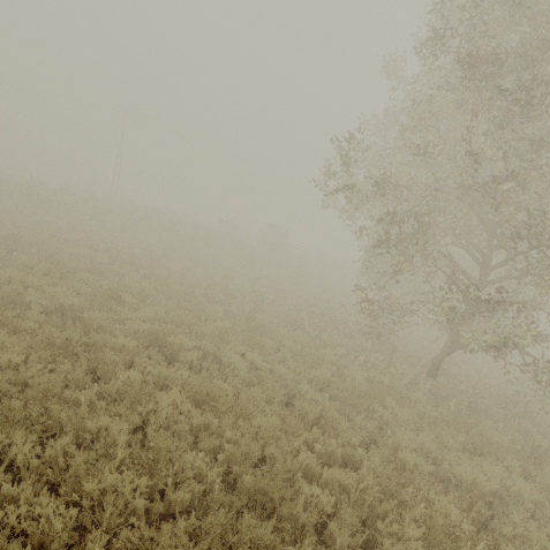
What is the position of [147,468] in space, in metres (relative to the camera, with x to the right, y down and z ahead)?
(-1.65, 2.49, 4.47)

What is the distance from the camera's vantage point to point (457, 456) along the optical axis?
7360 mm

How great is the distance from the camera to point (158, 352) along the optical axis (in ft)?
28.3

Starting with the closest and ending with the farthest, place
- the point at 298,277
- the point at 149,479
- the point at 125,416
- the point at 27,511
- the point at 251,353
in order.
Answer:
the point at 27,511
the point at 149,479
the point at 125,416
the point at 251,353
the point at 298,277

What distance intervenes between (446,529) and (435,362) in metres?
7.24

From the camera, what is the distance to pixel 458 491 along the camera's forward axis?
21.2 feet

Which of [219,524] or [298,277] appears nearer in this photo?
[219,524]

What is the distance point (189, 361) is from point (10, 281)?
546 centimetres

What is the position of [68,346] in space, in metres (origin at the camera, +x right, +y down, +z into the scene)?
(-4.27, 1.50, 7.24)

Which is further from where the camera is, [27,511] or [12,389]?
[12,389]

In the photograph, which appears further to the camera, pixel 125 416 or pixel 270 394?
pixel 270 394

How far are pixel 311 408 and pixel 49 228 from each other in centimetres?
1678

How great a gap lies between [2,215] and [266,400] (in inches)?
711

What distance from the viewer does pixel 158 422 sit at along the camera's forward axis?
18.2ft

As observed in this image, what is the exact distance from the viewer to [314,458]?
6052mm

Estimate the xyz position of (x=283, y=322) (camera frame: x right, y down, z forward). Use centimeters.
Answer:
(26, 188, 1416)

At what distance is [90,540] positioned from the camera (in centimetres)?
361

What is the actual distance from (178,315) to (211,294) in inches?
162

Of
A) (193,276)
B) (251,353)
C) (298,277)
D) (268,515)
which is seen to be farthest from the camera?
(298,277)

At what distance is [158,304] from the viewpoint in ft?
36.6

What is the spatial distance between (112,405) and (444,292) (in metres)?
7.96

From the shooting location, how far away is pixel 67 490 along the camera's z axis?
12.7ft

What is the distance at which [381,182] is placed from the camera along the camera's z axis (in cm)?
1207
